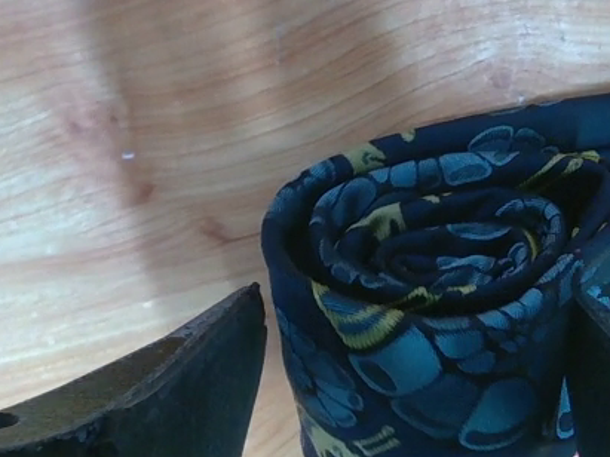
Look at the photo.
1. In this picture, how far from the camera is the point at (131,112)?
149mm.
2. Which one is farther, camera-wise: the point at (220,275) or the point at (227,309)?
The point at (220,275).
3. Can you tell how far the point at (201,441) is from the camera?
109mm.
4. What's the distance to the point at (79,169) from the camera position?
155mm.
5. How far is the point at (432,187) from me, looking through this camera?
144mm.
